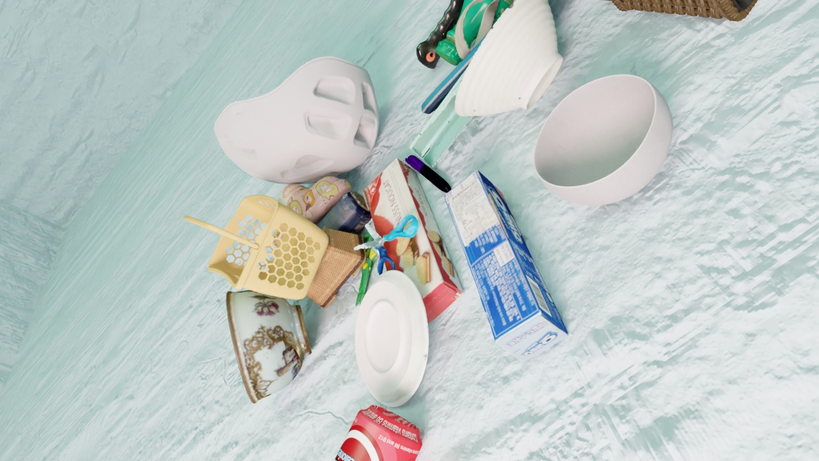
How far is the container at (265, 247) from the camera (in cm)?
81.7
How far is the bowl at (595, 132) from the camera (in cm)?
58.1
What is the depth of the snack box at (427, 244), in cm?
77.6
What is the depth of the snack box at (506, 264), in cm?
62.3
